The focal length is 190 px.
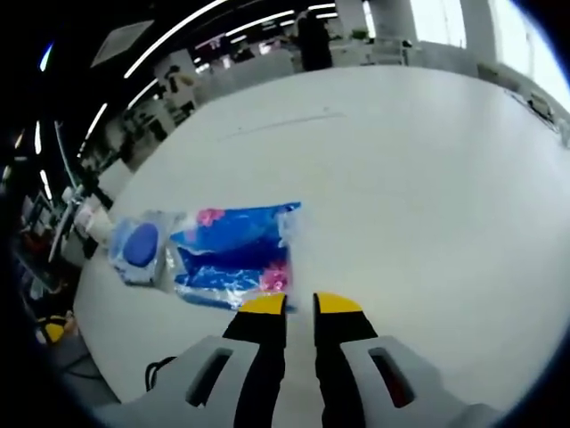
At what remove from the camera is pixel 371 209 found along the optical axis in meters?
0.17

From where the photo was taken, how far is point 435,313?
0.09 metres

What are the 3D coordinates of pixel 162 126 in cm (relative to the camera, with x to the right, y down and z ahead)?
(-292.2, -184.6, 314.1)

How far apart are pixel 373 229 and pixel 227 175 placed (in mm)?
223

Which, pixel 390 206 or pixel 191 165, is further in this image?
pixel 191 165

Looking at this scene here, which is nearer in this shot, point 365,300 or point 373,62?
point 365,300

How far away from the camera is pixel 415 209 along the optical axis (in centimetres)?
15.4

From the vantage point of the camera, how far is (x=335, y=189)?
198mm

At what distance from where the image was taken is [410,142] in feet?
0.72

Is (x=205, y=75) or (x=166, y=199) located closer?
(x=166, y=199)

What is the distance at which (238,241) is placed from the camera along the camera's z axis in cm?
15.3

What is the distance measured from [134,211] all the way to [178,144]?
295mm

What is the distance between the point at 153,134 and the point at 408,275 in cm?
493.1

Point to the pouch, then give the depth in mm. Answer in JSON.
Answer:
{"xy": [138, 246], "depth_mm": 214}

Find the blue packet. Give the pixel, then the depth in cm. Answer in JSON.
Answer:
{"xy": [233, 259], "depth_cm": 15.4}

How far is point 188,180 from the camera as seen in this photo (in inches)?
12.27

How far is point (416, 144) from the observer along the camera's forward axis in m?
0.21

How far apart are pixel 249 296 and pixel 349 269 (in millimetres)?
84

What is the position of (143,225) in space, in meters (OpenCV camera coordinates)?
(-0.253, 0.027, 0.243)
